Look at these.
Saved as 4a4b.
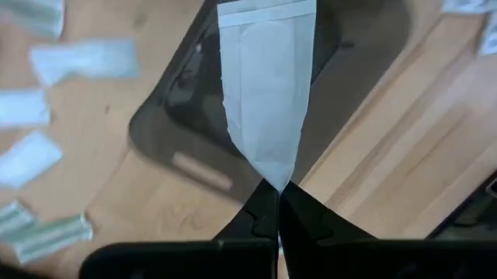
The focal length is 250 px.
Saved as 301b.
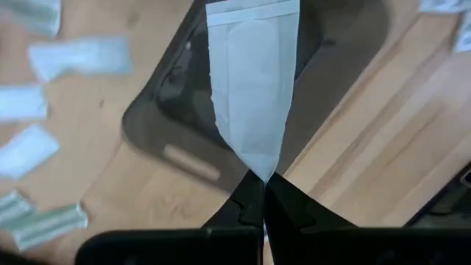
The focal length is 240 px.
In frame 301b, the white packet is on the left.
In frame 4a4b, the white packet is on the left.
